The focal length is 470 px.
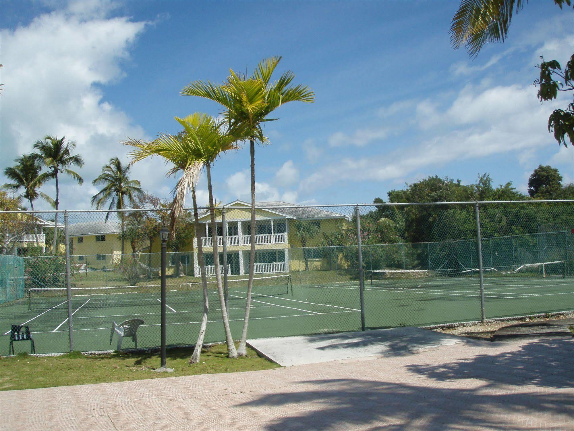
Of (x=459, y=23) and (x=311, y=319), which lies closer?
(x=459, y=23)

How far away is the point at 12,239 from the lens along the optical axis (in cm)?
2402

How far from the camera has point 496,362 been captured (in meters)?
7.12

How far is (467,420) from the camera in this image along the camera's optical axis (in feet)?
15.3

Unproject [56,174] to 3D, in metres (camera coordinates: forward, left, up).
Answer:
(43.06, 21.29, 3.80)

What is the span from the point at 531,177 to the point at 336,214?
59.2 m

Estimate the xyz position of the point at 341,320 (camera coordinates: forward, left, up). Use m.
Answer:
(12.91, -1.51, -2.92)

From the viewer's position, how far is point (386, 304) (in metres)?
16.7

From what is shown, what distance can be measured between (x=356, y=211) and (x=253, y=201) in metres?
2.62

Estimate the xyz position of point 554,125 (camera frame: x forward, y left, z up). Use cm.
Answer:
(568, -326, 109)

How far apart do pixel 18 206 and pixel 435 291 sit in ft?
103

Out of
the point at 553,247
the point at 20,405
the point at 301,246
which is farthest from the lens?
the point at 553,247

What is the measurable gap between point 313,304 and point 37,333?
361 inches

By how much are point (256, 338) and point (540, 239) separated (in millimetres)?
15772

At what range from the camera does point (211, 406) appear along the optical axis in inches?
221

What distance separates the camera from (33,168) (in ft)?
143

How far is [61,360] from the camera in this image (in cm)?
831

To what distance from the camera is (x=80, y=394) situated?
6246 millimetres

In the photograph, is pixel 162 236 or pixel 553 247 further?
pixel 553 247

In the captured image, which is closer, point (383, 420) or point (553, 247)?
point (383, 420)

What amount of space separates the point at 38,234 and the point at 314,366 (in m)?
33.6

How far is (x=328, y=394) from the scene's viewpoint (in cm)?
584

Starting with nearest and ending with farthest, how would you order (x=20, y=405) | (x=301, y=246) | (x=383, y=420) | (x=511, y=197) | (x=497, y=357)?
(x=383, y=420) < (x=20, y=405) < (x=497, y=357) < (x=301, y=246) < (x=511, y=197)
